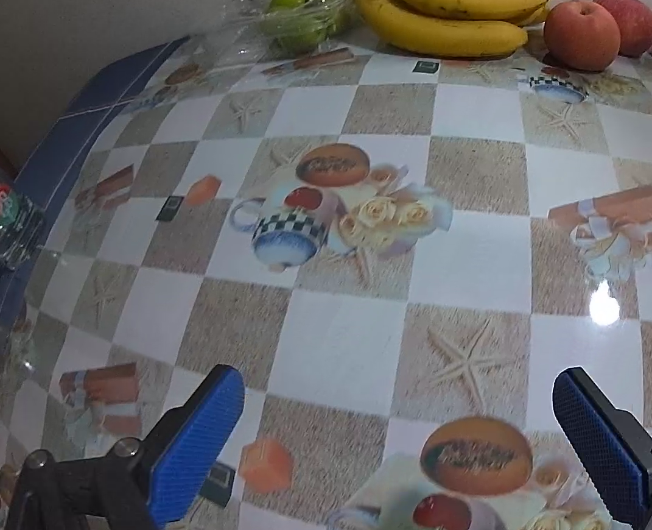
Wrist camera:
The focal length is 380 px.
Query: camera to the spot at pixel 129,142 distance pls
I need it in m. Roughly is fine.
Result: 0.34 m.
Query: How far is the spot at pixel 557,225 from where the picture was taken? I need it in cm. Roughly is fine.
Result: 19 cm.
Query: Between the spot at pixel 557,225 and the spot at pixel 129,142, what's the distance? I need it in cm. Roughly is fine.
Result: 39 cm.
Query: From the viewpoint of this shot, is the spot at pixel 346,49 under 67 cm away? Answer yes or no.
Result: Yes.
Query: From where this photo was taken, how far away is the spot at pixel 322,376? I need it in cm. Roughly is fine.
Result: 19 cm.
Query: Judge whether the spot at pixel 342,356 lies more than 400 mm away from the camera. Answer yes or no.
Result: No.
